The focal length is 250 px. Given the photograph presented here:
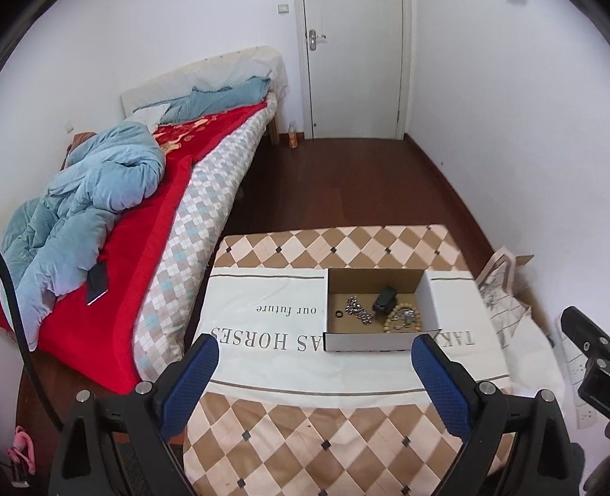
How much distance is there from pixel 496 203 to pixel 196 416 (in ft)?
4.467

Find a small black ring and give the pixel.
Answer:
(339, 313)

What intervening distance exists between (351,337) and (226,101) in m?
1.774

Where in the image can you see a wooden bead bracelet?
[394,317]

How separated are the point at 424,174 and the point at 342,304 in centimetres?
158.4

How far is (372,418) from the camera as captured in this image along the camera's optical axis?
11.47 inches

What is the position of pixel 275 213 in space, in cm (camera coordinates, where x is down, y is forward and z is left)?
(-19.4, 137.7, 16.5)

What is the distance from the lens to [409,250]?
0.517 meters

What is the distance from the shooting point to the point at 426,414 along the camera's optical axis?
281 mm

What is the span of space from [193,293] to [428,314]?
493 millimetres

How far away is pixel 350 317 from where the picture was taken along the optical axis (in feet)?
1.372

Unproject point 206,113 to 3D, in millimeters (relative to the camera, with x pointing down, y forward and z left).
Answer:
(-976, 1487, 712)

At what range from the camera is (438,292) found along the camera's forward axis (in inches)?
17.08

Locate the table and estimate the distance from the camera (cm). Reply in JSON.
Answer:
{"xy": [272, 435], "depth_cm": 28.4}

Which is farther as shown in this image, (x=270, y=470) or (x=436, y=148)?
(x=436, y=148)

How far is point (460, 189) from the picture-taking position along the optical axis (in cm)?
126.0

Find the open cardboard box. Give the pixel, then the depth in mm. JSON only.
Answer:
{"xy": [376, 342], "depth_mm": 342}

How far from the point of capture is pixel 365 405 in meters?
0.307

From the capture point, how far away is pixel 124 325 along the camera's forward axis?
37.0 cm

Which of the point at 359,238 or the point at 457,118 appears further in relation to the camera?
the point at 457,118

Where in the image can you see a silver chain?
[358, 307]
